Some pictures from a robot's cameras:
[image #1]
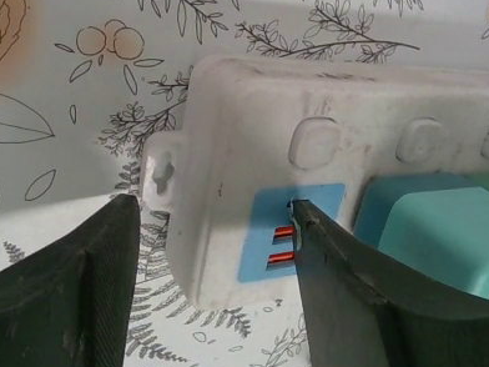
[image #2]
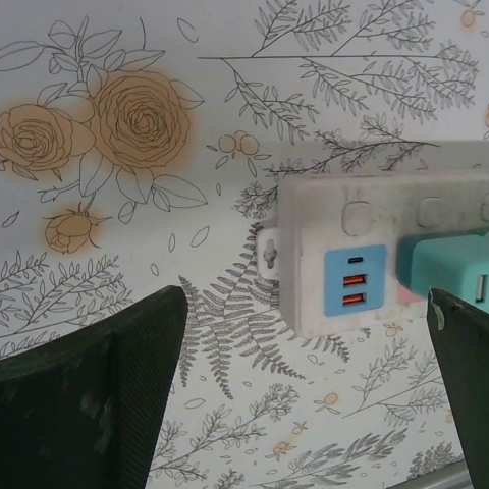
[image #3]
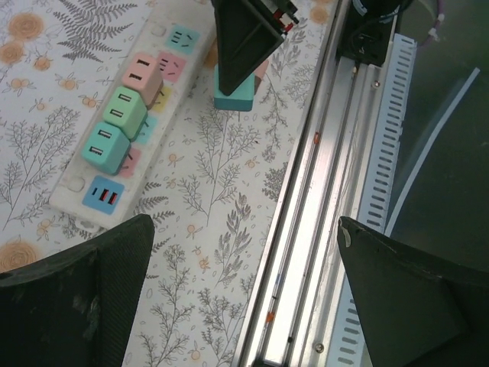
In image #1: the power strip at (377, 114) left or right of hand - right
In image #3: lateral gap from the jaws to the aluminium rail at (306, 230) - 8 cm to the right
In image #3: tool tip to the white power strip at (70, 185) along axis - 12 cm
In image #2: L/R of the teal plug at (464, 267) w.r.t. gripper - right
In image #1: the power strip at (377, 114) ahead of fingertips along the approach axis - 2 cm
